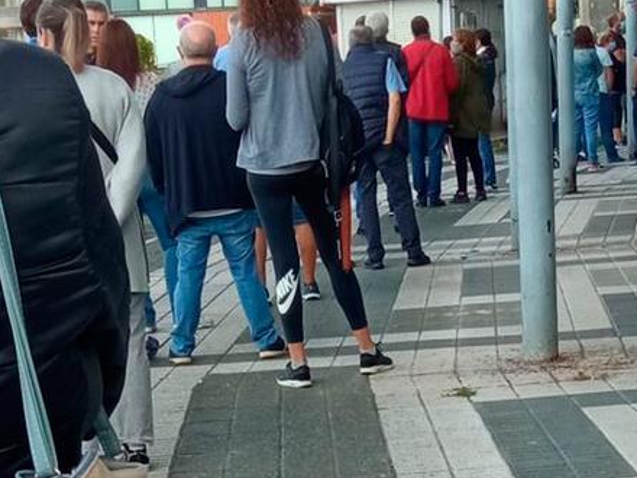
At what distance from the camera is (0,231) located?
6.25 ft

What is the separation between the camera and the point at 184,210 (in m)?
8.11

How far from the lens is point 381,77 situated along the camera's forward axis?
474 inches

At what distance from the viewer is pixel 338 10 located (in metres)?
24.3

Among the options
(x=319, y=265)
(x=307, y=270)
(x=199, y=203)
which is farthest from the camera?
(x=319, y=265)

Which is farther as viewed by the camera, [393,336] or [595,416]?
[393,336]

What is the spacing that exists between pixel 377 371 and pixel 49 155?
227 inches

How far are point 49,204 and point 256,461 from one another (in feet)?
13.9

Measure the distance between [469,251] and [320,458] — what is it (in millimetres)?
6539

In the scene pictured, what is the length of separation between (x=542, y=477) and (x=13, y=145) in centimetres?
395

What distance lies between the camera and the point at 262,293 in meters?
8.33

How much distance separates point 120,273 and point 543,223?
5702 mm

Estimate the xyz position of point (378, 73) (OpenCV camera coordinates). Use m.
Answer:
(0.47, -1.30, 12.06)

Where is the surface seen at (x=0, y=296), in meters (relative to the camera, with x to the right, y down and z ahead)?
(-0.40, 0.07, 1.93)

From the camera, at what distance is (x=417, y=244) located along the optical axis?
1173 cm

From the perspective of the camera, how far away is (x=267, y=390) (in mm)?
7497

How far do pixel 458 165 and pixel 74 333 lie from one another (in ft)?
48.6

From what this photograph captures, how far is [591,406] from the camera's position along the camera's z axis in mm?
6659

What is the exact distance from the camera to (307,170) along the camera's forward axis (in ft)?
24.0

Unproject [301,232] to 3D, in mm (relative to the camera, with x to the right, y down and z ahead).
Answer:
(-106, -41, 9853)

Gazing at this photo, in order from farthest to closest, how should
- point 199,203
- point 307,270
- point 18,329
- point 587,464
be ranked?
1. point 307,270
2. point 199,203
3. point 587,464
4. point 18,329

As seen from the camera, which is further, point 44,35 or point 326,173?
point 326,173

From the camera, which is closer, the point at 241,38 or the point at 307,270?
the point at 241,38
